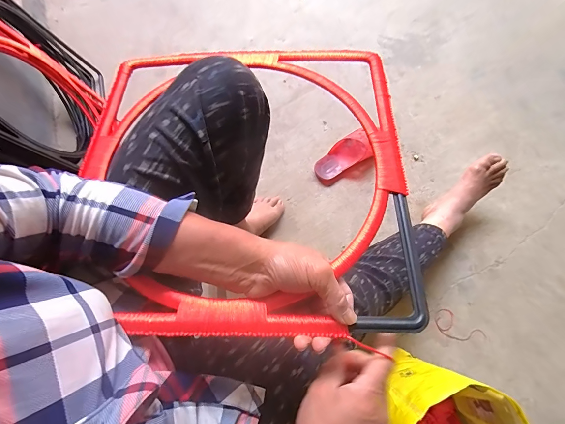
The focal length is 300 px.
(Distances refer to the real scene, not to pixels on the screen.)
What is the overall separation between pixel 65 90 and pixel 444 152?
3.529 feet

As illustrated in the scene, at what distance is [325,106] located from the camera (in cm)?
93.0

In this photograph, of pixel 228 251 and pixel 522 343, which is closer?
pixel 228 251

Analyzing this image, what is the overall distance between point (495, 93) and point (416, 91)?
9.03 inches

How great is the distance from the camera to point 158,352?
1.053 ft

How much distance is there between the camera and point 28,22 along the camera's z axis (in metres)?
0.82

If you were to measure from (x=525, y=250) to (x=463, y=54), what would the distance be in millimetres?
637

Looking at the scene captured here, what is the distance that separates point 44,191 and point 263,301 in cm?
22.8

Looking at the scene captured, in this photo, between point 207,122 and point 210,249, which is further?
point 207,122

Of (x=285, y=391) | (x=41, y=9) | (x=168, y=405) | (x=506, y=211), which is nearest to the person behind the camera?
(x=168, y=405)

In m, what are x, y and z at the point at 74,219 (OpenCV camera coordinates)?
(-0.196, 0.007, 0.284)

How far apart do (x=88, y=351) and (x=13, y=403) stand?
0.06m

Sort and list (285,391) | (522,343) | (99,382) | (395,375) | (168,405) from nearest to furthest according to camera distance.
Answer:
(99,382) < (168,405) < (285,391) < (395,375) < (522,343)

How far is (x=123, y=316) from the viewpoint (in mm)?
308

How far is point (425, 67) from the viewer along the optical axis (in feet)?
3.16

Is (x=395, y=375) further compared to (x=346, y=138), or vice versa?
(x=346, y=138)

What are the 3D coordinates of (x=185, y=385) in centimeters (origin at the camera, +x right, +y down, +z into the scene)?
(-10.3, 18.5, 32.1)

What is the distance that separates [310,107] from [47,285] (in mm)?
835

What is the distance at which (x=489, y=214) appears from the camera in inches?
31.78

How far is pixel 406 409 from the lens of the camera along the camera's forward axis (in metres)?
0.46

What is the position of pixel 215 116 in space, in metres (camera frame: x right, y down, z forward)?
(-0.089, -0.126, 0.397)

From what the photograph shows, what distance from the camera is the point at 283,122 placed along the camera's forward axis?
91.5 centimetres

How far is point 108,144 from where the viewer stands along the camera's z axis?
1.406ft
